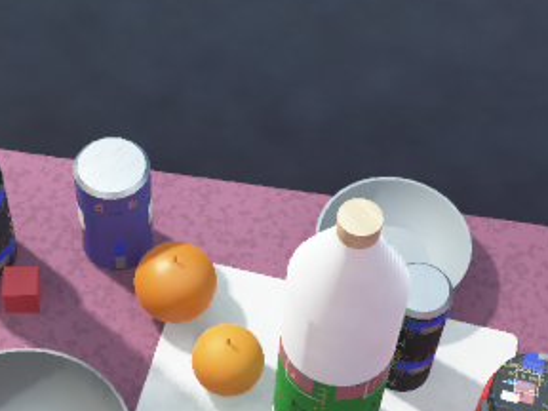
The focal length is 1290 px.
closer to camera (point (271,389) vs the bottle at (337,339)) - The bottle at (337,339)
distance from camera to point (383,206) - 1220 mm
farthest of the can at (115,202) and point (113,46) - Point (113,46)
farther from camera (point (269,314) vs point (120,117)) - Point (120,117)
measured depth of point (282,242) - 1212 mm
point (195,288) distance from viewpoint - 1108 mm
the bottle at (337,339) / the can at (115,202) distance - 281 mm
